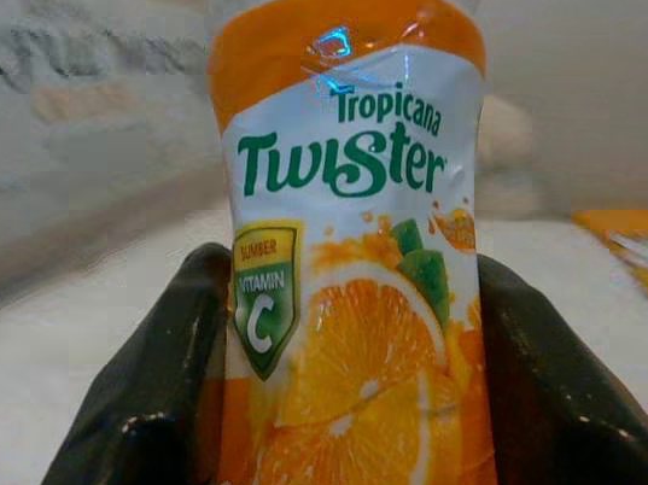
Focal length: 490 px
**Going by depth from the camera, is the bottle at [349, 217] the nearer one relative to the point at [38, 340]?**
Yes.

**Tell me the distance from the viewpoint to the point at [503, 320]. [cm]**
Approx. 7.7 cm.

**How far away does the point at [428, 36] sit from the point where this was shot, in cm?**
Approx. 7.6 cm.

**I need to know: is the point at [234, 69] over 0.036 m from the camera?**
Yes.

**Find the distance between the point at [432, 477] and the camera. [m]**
Approx. 0.067 m.

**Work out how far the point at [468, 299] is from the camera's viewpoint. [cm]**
Approx. 7.8 cm.

